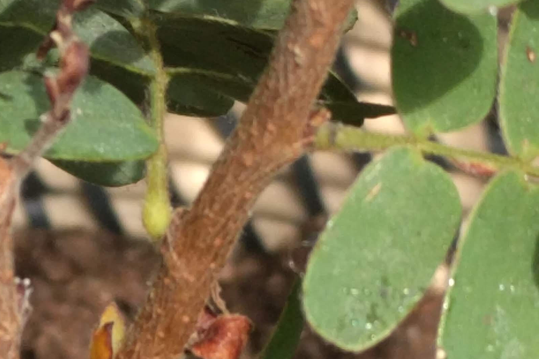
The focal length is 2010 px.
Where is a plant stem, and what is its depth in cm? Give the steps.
Location: (160, 159)
Edge pixels: (151, 22), (160, 240)
Span in pixels = √((160 - 151)² + (240 - 22)²) = 218 px
Real span ≈ 1.9 cm
Distance from the camera = focal length · real span / span in pixels = 2010 · 1.9 / 218 = 17.5 cm
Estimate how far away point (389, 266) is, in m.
0.161
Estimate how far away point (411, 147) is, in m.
0.164
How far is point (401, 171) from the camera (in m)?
0.163
